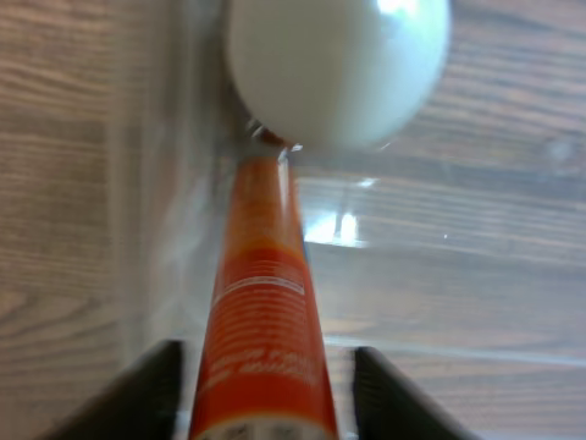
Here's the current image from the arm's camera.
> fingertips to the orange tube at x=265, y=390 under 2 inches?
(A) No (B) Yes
B
